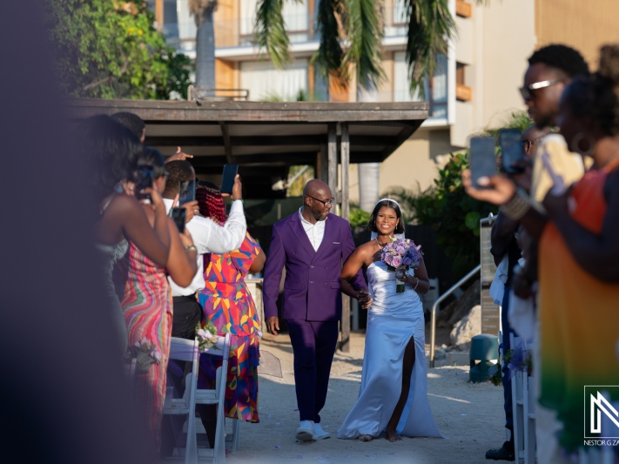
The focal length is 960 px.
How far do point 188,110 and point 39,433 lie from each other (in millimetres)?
10308

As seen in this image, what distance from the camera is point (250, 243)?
6.95 m

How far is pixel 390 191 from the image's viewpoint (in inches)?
1109

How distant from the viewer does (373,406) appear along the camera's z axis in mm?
7967

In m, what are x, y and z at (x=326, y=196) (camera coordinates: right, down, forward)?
(0.14, -0.31, 8.30)

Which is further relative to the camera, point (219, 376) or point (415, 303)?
point (415, 303)

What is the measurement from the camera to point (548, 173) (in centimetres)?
331

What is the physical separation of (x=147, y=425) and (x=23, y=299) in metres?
1.13

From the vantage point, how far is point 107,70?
23933 mm

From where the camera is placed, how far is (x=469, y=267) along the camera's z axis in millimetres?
18075

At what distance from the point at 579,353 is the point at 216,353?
357cm

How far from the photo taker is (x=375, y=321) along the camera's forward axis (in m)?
8.14

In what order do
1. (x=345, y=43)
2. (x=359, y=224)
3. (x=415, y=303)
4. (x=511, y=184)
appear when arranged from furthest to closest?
(x=345, y=43) → (x=359, y=224) → (x=415, y=303) → (x=511, y=184)

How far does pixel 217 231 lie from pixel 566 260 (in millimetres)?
2414

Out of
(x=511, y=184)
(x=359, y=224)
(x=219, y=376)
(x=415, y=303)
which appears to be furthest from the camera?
(x=359, y=224)

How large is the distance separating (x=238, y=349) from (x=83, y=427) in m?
2.96

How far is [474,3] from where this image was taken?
112 ft

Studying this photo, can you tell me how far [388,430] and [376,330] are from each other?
83cm

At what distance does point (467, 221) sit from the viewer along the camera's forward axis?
17.0 metres

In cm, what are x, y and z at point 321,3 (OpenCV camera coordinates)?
(27, -513, 2161)

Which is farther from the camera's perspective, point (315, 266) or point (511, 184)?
point (315, 266)

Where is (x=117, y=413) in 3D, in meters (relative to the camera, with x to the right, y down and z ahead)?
(-0.84, 0.79, 4.19)

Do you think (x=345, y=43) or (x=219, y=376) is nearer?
(x=219, y=376)
